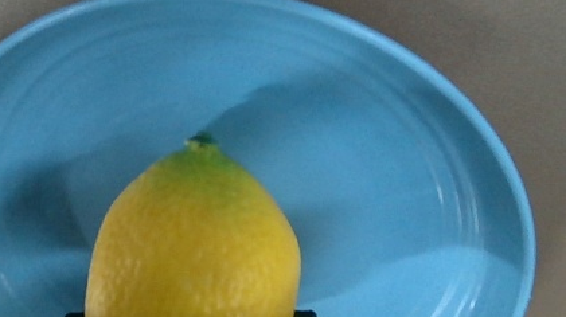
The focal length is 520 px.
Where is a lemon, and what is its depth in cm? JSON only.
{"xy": [192, 280], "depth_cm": 12.8}
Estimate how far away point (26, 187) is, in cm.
20.2
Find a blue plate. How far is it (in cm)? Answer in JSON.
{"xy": [397, 186], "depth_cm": 17.5}
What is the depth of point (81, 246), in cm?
21.8
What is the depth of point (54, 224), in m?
0.212
